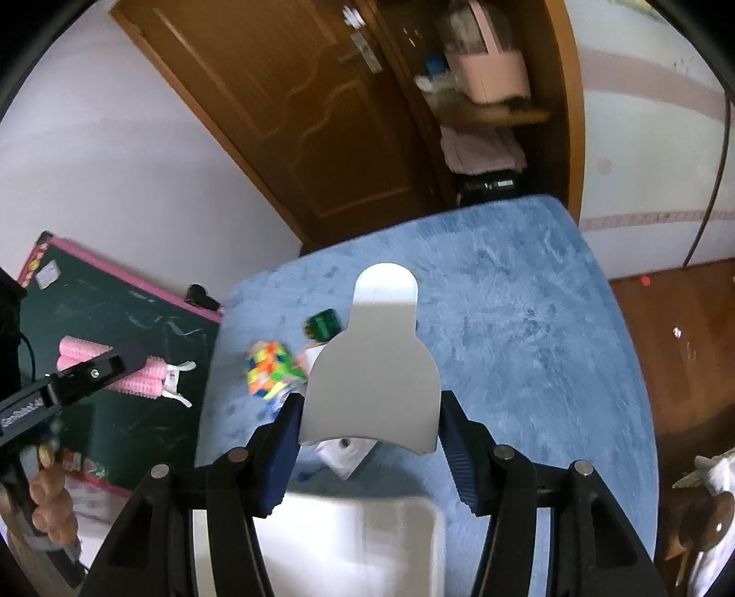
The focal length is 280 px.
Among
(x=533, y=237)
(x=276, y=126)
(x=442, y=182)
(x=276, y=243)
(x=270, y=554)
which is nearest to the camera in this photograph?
(x=270, y=554)

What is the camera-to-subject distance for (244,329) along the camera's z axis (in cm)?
49.6

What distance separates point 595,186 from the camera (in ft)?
1.71

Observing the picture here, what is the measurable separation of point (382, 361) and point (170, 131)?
1312 mm

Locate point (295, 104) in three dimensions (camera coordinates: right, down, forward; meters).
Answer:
(-0.322, -0.924, 0.890)

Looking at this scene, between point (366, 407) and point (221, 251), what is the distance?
1.17 m

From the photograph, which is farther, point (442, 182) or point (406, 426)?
point (442, 182)

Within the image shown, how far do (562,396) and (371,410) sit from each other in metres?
0.24

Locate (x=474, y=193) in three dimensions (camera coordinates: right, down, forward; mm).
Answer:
(355, -454, 859)

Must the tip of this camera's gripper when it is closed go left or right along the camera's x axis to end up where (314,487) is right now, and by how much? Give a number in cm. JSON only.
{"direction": "left", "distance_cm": 7.1}

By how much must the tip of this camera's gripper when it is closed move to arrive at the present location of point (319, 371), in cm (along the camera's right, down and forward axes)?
(-2.3, -1.7, -1.6)

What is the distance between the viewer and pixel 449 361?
31.3cm

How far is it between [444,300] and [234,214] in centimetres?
114.8

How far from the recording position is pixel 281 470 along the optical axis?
0.265 feet

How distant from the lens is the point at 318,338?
0.38 meters

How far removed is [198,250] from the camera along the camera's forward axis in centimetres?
92.5

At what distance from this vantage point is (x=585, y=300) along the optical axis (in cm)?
26.8

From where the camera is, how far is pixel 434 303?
14.07 inches

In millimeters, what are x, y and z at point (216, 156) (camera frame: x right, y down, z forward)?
(-717, -774, 990)

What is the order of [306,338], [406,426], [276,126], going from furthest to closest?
[276,126] → [306,338] → [406,426]

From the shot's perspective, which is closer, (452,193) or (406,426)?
(406,426)

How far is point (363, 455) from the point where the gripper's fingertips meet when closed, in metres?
0.18

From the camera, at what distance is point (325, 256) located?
496 mm

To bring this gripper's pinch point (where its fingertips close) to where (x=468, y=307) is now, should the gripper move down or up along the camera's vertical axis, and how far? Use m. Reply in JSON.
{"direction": "up", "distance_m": 0.057}

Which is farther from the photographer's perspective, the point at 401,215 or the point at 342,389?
the point at 401,215

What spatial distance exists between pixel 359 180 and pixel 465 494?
1407 millimetres

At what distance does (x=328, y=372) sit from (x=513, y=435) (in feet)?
0.74
